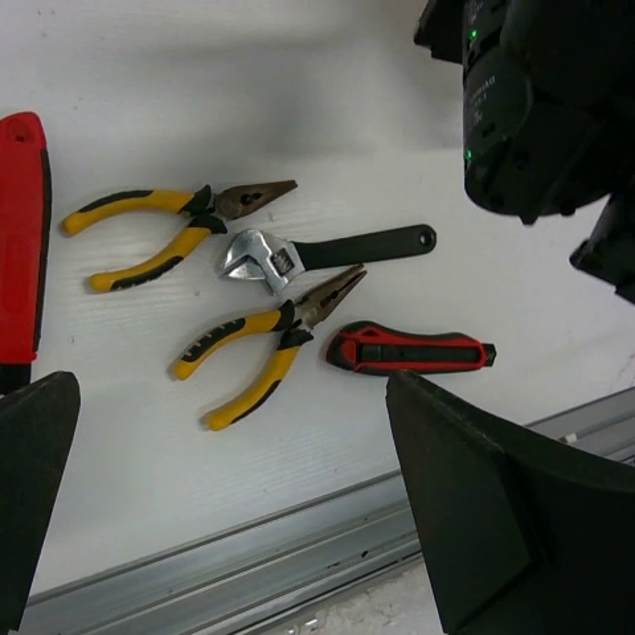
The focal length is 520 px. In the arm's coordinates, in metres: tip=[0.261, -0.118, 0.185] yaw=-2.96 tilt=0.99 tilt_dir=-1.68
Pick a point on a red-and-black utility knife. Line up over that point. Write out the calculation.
Red-and-black utility knife: pixel (367, 347)
Spot straight below the gripper: (122, 362)
Error right in the picture ≈ 0.173 m
Error up in the picture ≈ 0.009 m
Picture right, in the arm's axes = (cos(yaw), sin(yaw)) = (cos(-2.96), sin(-2.96)) = (-0.984, -0.181)
Picture up, in the arm's axes = (-sin(yaw), cos(yaw)) = (0.181, -0.984)
Move = error right · picture right + error up · picture up = 0.173 · (-0.984, -0.181) + 0.009 · (0.181, -0.984) = (-0.169, -0.040) m
Goal = tip + move = (0.261, -0.118) + (-0.169, -0.040) = (0.092, -0.158) m
Length of the move = √((-0.169)² + (-0.040)²) = 0.174 m
Lined up already (within 0.02 m)? 0.174 ≥ 0.02, so no
